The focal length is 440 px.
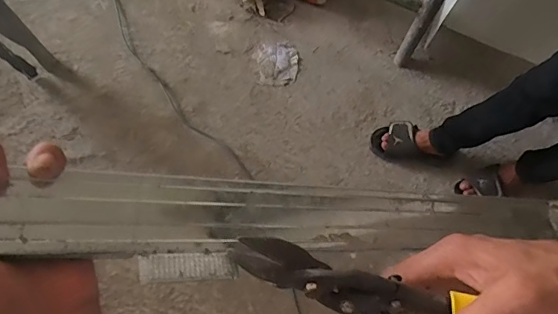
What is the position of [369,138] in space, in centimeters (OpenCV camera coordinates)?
(30.6, -6.2, 150.1)

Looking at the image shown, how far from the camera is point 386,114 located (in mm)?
1535

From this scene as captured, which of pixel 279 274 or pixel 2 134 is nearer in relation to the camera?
pixel 279 274

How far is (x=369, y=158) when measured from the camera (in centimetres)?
149.0

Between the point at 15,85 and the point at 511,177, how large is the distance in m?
1.658

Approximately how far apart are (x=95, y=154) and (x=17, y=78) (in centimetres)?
37.7

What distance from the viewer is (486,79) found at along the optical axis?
152.5cm

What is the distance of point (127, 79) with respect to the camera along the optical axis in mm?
1559

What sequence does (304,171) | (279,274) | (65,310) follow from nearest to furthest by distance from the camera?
1. (65,310)
2. (279,274)
3. (304,171)

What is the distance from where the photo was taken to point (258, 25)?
1635mm

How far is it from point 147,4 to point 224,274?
1580mm

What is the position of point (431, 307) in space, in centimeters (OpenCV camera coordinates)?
(9.5, 9.4, 27.7)

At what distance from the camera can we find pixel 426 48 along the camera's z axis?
1570mm

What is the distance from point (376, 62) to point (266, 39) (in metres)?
0.406

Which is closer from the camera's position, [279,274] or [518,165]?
[279,274]

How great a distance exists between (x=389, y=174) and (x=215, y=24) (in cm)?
82.2

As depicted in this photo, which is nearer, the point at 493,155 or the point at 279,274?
the point at 279,274

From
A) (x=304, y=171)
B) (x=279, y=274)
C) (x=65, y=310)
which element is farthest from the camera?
(x=304, y=171)

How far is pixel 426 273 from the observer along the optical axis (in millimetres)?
307

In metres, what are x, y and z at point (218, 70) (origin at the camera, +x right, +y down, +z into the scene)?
(-0.215, -0.308, 1.568)

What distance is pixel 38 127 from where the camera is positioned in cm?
151.2

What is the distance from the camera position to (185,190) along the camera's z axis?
0.283 m

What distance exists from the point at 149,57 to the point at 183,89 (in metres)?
0.184
